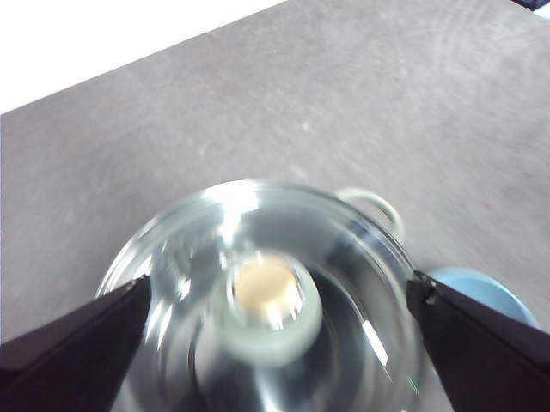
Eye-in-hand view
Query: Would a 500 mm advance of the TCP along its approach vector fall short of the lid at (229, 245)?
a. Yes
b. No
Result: b.
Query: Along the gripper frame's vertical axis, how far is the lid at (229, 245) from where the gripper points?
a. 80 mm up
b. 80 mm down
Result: b.
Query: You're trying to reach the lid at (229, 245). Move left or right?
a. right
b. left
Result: b.
